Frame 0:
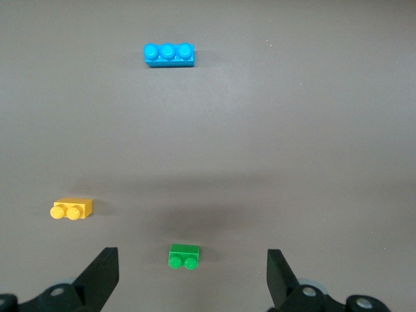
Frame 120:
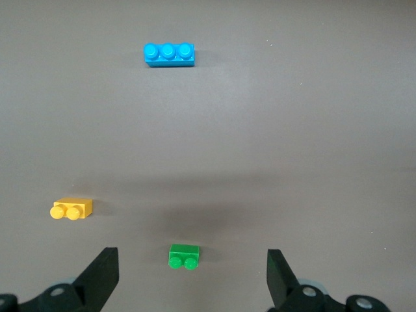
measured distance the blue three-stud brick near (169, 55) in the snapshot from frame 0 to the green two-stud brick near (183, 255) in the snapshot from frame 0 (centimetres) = 40.2
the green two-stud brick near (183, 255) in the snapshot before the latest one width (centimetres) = 6.4
